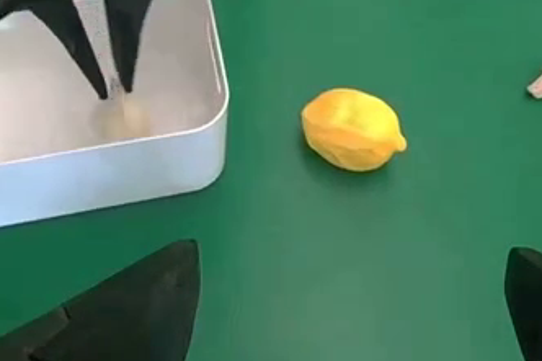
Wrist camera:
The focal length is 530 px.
Is the white tub seen at <30, 121> less than 9.7 inches from where the fingers end?
no

